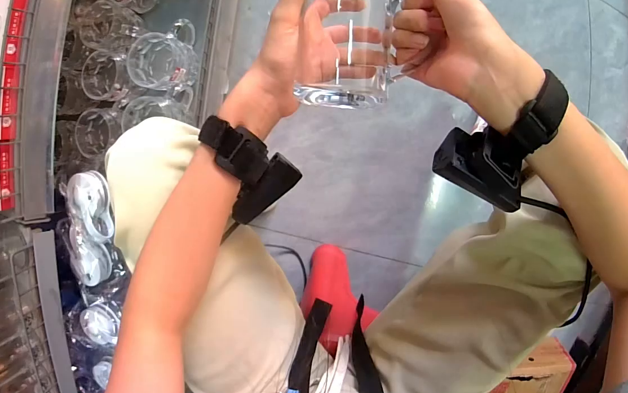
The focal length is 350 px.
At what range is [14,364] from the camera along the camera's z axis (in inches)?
12.06

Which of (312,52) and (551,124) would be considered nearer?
(551,124)

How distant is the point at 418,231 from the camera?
0.80 meters

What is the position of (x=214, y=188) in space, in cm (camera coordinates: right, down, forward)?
(-7.6, -0.6, 26.1)

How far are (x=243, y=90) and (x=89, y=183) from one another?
1.057 ft

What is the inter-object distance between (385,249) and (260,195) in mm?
576

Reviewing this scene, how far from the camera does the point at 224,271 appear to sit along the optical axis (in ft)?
1.12

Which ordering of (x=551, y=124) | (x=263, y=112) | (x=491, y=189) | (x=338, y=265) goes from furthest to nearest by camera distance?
1. (x=338, y=265)
2. (x=263, y=112)
3. (x=491, y=189)
4. (x=551, y=124)

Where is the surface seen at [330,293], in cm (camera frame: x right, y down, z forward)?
(3.7, 18.9, 66.7)

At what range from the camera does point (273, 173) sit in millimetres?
304

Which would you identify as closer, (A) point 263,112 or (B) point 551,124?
(B) point 551,124

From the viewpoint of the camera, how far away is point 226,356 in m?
0.35

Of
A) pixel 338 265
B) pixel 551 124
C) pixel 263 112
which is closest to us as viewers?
pixel 551 124

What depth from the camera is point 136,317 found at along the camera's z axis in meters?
0.25

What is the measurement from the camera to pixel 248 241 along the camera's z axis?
1.216 feet

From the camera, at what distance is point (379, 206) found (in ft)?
2.66

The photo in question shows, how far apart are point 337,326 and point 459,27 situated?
0.51 meters

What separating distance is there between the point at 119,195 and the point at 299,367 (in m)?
0.31

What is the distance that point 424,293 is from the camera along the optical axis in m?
0.38

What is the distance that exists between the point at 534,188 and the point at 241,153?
0.920 feet

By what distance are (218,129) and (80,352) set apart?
1.919ft

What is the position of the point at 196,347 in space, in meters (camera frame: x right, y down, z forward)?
(-0.124, 0.167, 0.340)
